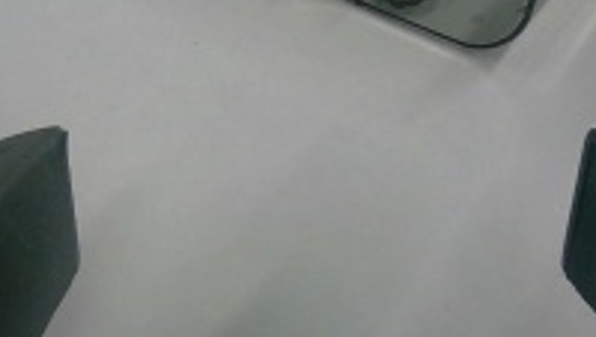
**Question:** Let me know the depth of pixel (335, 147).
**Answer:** 153 mm

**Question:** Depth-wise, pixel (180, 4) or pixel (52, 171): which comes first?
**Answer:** Pixel (52, 171)

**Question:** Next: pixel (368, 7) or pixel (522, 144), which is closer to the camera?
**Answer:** Pixel (522, 144)

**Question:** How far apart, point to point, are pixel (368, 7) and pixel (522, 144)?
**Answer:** 62 mm

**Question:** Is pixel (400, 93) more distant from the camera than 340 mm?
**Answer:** Nope

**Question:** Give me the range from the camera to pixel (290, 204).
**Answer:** 143 mm

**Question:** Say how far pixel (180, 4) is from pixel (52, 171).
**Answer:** 110 mm

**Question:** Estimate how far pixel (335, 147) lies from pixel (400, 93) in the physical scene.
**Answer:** 24 mm

